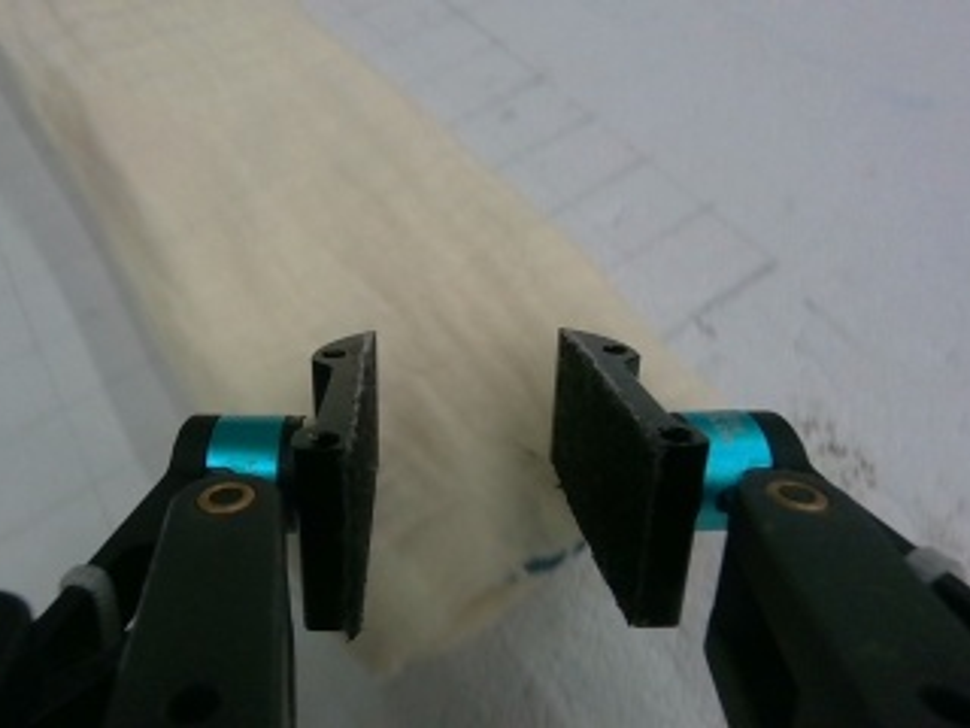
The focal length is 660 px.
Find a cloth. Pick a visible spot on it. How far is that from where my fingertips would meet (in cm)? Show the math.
Where the fingertips would meet: at (451, 401), depth: about 11.2 cm
Cloth: at (307, 222), depth: about 15.7 cm
Forward = object depth - fingertip depth = 15.7 - 11.2 = 4.5 cm
Right of the fingertips: about -3.1 cm
Down from the fingertips: about -4.0 cm
Straight-line distance = sqrt(forward^2 + right^2 + down^2) = sqrt(4.5^2 + (-3.1)^2 + (-4.0)^2) = 6.8 cm
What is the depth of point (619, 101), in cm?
17.0
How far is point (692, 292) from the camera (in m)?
0.139
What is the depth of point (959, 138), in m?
0.154
